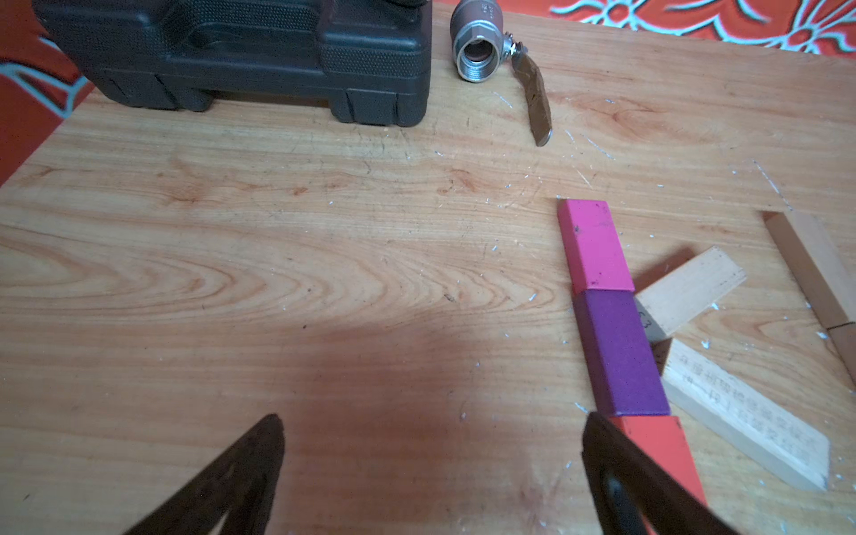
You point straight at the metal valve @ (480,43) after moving 4.1 cm right and 12.7 cm up.
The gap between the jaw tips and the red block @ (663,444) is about 11.3 cm.
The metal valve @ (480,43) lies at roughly 26.0 cm from the camera.
